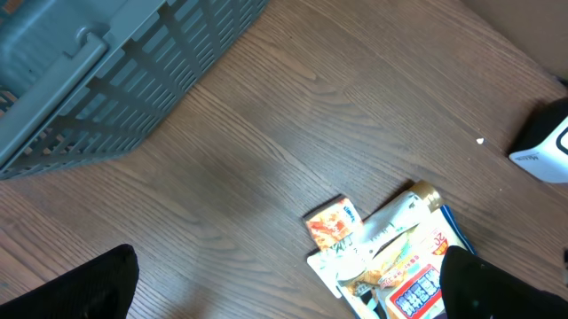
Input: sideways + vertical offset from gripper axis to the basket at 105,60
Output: 4.7 in to the left and 1.9 in up.
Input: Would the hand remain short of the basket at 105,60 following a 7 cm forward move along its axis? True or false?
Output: true
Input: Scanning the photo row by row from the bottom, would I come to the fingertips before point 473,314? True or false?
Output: False.
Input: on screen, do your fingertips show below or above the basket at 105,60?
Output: Below.
